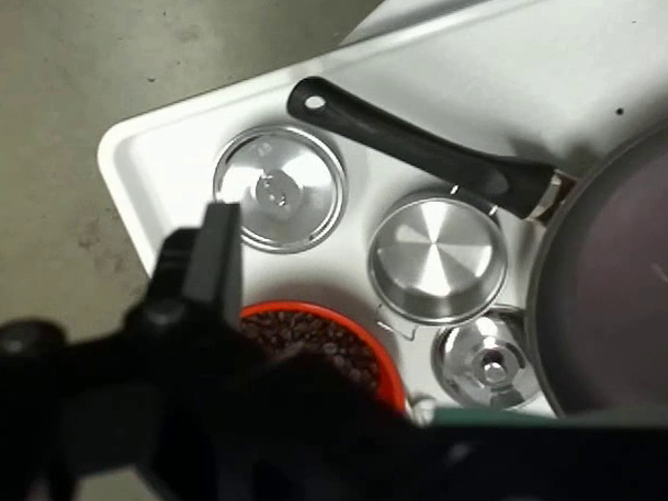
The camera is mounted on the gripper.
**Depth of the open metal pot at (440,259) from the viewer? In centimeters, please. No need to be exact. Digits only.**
60

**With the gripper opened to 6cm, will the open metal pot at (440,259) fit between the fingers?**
No.

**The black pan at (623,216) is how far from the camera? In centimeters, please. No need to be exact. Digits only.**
58

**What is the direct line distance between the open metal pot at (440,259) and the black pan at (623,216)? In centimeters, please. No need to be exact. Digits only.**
13

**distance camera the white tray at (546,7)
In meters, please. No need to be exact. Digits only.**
0.55

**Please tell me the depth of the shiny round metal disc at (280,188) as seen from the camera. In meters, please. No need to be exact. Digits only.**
0.58

